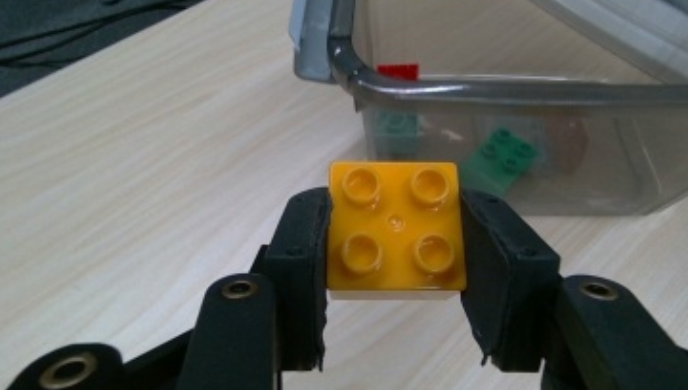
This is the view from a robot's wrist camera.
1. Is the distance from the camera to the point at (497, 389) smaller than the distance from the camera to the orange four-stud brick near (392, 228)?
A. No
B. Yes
A
